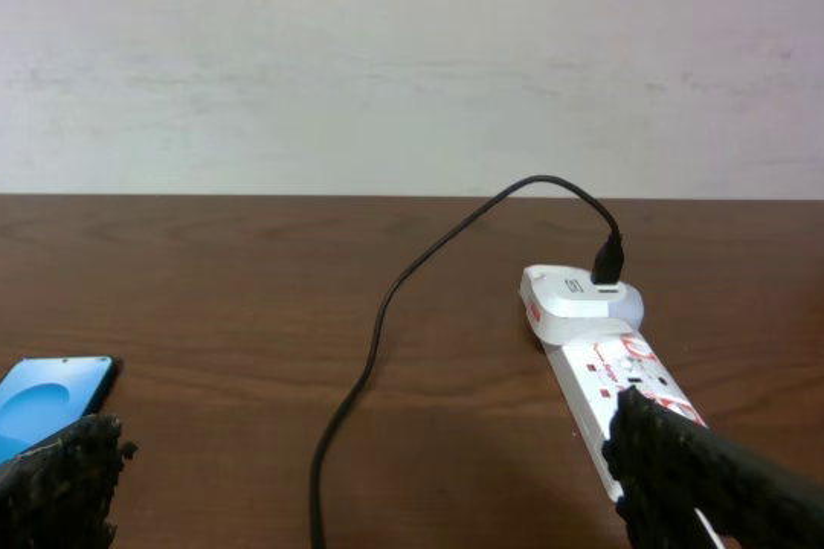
1. Looking down from my wrist, is the phone off to my left?
Yep
2. Is the phone still farther away than 13 centimeters along the line the tool tip is pointing?
Yep
